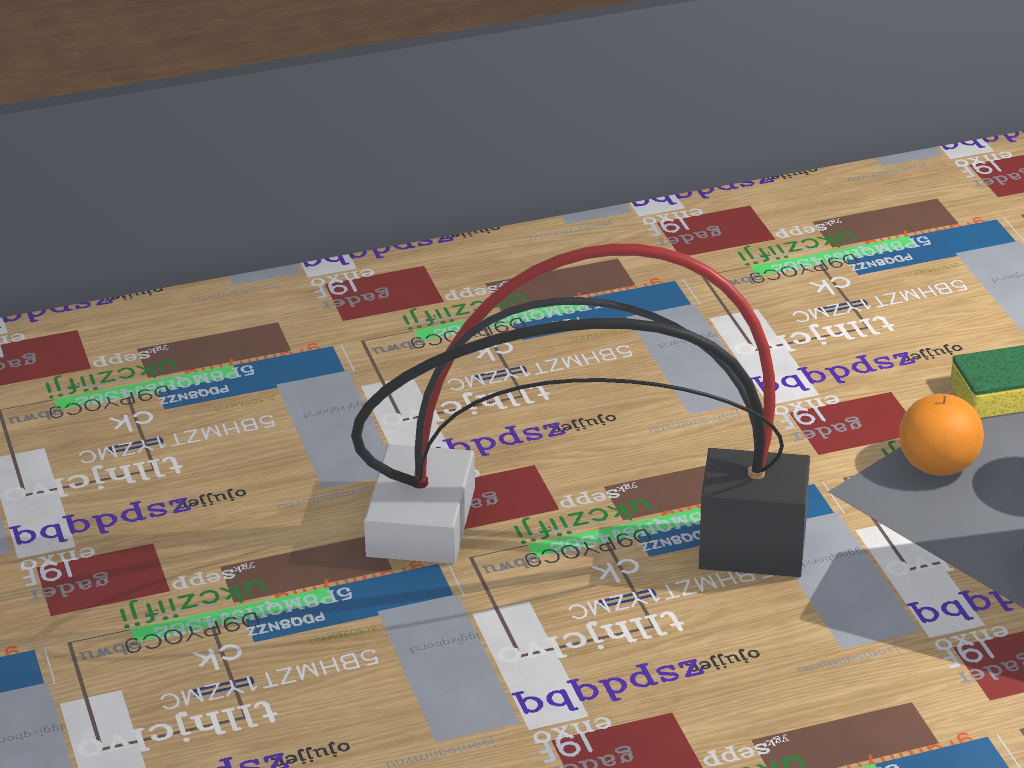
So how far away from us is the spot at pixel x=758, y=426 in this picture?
From the lens, the spot at pixel x=758, y=426 is about 2.5 m away.
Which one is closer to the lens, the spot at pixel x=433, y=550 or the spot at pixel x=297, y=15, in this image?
Between the spot at pixel x=433, y=550 and the spot at pixel x=297, y=15, the one closer to the camera is the spot at pixel x=433, y=550.
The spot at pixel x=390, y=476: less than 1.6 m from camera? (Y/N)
N.
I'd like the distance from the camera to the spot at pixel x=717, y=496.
The range from the camera to the spot at pixel x=717, y=496 is 2.6 m.
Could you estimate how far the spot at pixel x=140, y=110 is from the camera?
From the viewpoint of this photo, the spot at pixel x=140, y=110 is 2.9 m away.
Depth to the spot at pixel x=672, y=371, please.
From where the picture was taken, the spot at pixel x=672, y=371 is about 2.9 m away.
